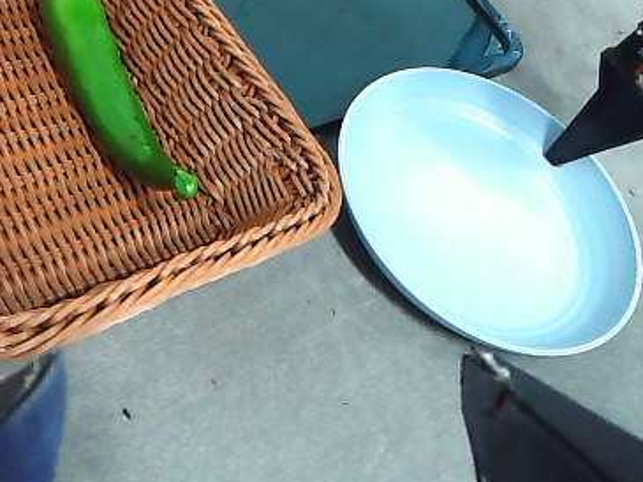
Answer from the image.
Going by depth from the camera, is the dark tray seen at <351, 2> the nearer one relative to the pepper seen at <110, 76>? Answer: no
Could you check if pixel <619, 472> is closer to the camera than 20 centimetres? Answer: yes
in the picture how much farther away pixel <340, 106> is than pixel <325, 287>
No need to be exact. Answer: 8 centimetres
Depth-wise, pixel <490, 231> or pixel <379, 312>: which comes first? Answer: pixel <379, 312>
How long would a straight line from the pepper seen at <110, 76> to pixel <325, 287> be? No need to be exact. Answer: 15 centimetres
